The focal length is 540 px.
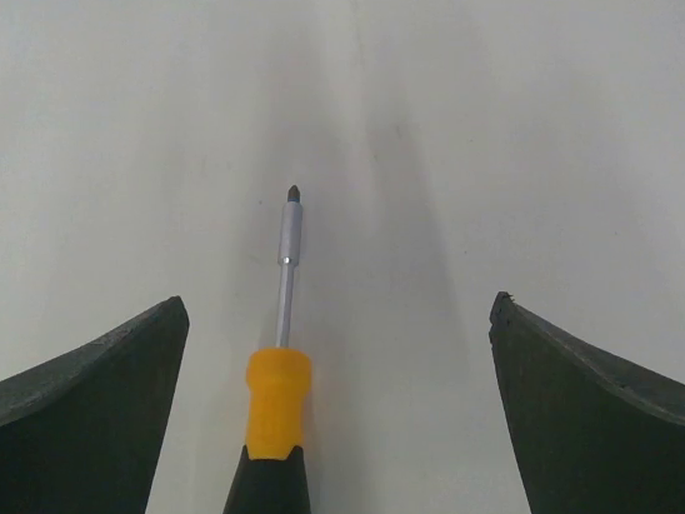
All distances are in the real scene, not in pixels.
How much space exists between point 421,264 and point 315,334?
6.1 centimetres

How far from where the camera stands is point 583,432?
0.307ft

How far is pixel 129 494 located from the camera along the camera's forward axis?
111 mm

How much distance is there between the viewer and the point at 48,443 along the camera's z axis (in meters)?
0.080

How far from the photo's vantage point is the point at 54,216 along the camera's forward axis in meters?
0.292

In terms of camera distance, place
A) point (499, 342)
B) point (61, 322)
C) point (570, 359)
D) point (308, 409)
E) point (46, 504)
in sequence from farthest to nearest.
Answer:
point (61, 322) > point (308, 409) > point (499, 342) > point (570, 359) > point (46, 504)

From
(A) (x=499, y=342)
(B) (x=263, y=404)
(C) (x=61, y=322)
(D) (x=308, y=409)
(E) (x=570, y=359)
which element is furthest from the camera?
(C) (x=61, y=322)

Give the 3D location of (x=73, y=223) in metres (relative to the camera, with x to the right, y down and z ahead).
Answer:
(-0.145, -0.018, 0.289)

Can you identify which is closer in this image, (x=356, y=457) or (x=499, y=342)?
(x=499, y=342)

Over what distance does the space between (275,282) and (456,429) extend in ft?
0.349

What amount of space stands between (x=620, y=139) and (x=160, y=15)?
11.90 inches

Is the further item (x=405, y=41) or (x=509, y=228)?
(x=405, y=41)

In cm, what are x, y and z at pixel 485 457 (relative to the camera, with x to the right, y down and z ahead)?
(5.7, 8.0, 21.5)

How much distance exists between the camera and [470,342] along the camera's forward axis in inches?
9.39

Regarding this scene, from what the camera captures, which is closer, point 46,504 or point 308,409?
point 46,504

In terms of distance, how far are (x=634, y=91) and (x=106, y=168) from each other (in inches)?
11.87

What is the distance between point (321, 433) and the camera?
22.6 centimetres

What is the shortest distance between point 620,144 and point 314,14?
206 millimetres

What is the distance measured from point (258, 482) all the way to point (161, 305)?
9.0 centimetres

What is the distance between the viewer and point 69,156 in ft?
1.022

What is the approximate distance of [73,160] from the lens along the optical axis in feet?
1.016

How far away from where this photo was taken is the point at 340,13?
0.352 metres

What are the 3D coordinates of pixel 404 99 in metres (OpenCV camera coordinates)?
(0.036, -0.091, 0.311)
